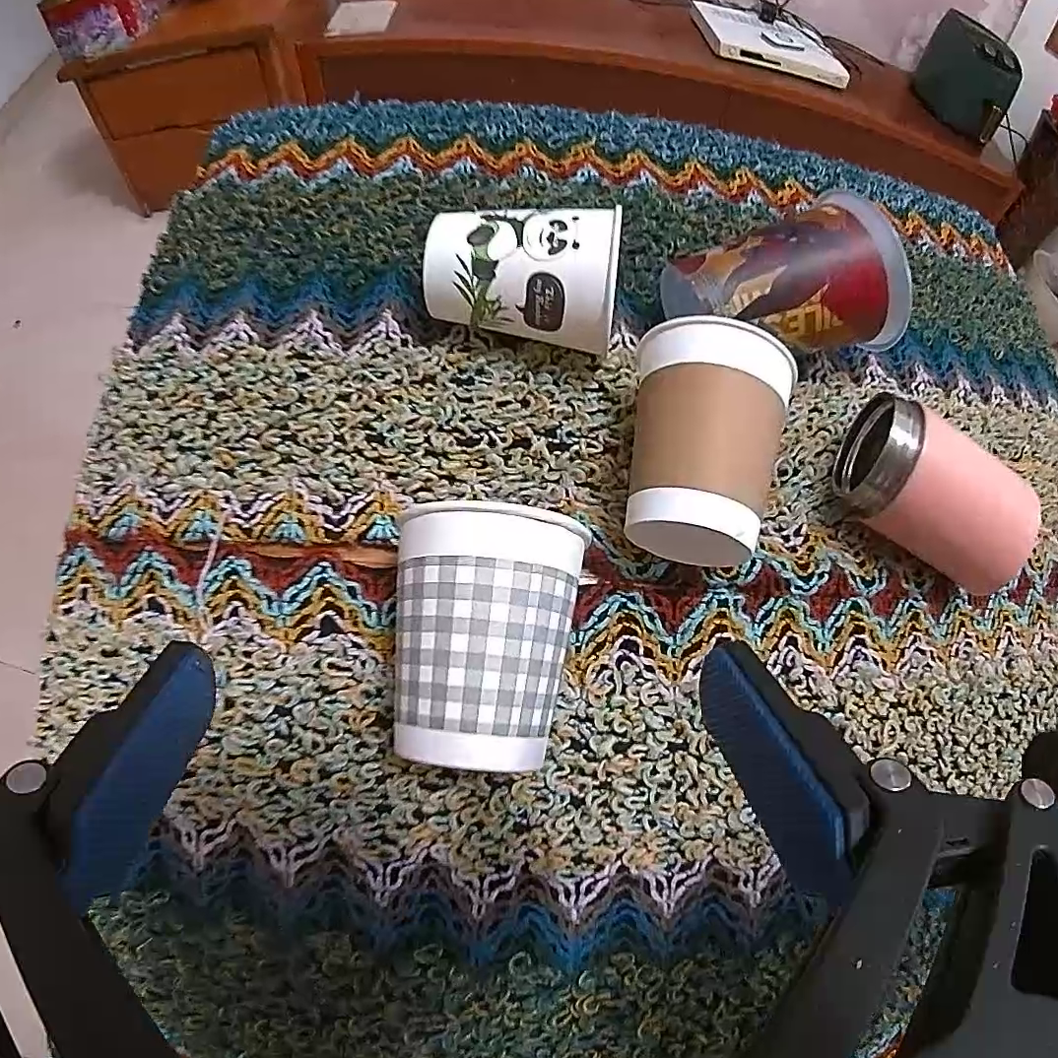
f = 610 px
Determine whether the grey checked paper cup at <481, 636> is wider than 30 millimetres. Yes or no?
Yes.
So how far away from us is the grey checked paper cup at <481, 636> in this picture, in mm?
Approx. 185 millimetres.
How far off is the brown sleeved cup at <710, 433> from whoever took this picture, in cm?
Approx. 20.9 centimetres.
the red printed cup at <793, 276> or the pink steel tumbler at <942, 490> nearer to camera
The pink steel tumbler.
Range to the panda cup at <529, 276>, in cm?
Approx. 24.7 centimetres.
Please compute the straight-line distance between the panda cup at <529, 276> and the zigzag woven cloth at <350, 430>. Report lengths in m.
Approx. 0.107 metres.
